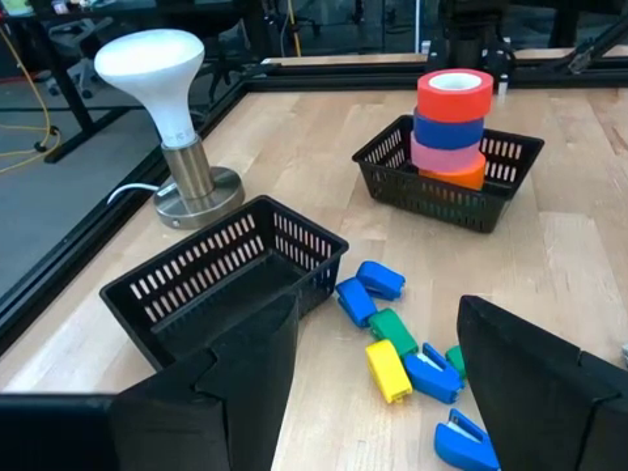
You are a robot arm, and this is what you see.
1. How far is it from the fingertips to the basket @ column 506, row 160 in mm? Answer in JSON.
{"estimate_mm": 371}
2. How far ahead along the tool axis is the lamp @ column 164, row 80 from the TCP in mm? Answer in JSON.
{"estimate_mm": 300}
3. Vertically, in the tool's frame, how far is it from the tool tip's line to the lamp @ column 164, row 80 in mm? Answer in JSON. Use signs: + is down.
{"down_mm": -62}
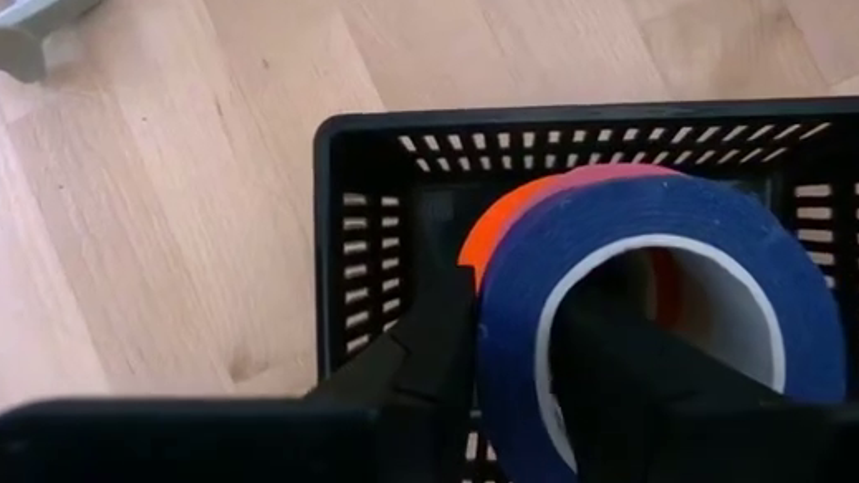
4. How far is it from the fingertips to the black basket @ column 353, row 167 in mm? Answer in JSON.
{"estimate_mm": 62}
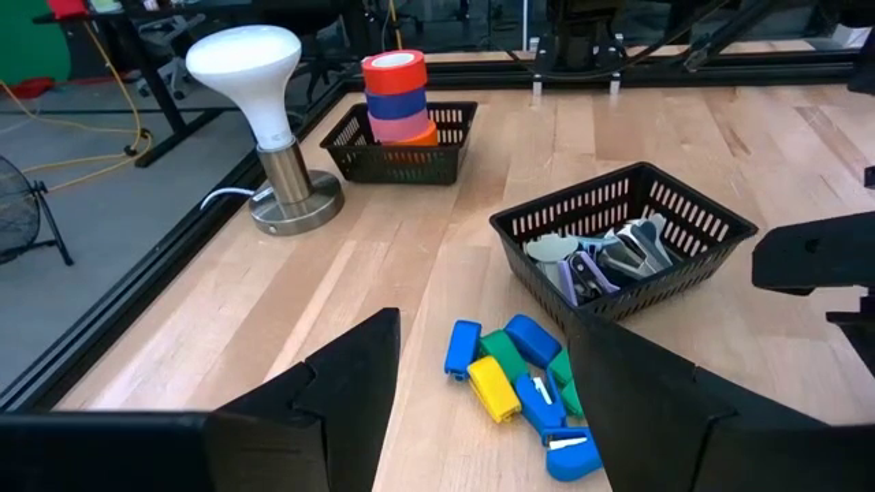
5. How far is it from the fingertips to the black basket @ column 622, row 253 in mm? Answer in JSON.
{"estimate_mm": 244}
